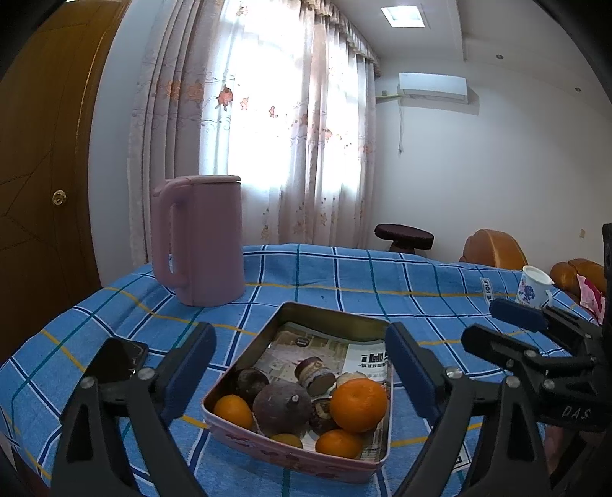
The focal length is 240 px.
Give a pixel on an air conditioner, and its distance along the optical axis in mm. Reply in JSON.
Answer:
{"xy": [432, 86], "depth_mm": 1668}

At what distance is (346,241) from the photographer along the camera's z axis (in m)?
2.27

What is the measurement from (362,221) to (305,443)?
242.9cm

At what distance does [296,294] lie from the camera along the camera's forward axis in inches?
17.02

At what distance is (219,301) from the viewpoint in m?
0.38

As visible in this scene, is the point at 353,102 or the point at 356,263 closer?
the point at 356,263

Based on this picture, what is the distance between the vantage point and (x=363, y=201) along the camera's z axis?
7.848 ft

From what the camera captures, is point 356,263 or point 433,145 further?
point 433,145

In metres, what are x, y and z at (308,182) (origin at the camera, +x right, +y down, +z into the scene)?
(0.062, -0.551, 1.568)

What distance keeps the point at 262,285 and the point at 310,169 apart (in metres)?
1.29

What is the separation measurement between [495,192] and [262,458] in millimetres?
2806

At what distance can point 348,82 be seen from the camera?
5.545 ft

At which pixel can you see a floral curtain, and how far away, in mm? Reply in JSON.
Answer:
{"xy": [268, 126], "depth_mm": 1152}

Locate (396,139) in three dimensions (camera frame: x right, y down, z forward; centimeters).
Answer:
(111.1, -139.9, 225.6)

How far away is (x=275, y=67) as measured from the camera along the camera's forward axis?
102.8 centimetres

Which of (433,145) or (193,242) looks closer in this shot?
(193,242)

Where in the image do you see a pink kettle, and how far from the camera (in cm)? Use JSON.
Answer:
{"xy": [203, 241], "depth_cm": 34.4}

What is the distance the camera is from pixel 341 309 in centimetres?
39.7

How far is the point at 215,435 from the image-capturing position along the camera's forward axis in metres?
0.15

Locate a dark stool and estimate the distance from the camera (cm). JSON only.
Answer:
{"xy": [404, 235], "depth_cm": 200.4}

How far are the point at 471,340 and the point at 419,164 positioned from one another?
8.783ft

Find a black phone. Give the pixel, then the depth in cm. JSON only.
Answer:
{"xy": [118, 361], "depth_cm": 20.3}
